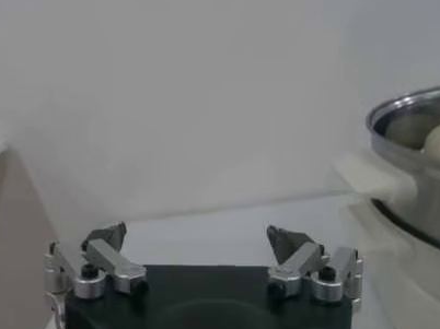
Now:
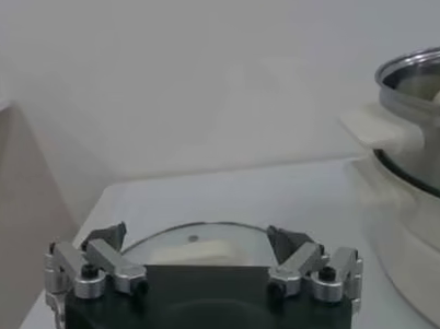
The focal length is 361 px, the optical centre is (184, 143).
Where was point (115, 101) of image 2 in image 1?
[111, 142]
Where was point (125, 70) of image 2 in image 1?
[120, 112]
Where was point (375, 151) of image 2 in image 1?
[371, 199]
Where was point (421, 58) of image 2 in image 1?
[410, 100]
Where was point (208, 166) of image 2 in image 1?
[205, 205]
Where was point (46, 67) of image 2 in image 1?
[42, 110]
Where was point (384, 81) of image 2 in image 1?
[375, 127]
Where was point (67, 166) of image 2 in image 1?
[63, 208]
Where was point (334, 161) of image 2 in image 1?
[331, 197]
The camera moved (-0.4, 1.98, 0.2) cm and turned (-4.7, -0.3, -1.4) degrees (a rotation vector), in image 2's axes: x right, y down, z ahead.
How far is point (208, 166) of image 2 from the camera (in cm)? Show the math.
Same point in image 1: (205, 205)
Lens distortion: small
With the camera's turn undone = (205, 205) rotated by (4.7, 0.3, 1.4) degrees = (206, 175)
Shift in y = 175 - 166 = 9 px, too small to triangulate
Estimated depth ≈ 72.0 cm
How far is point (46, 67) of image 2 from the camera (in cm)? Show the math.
Same point in image 1: (42, 110)
Lens distortion: small
With the camera's turn undone = (42, 110) rotated by (4.7, 0.3, 1.4) degrees = (44, 76)
Shift in y = 76 - 67 = 9 px, too small to triangulate
Estimated depth ≈ 69.9 cm
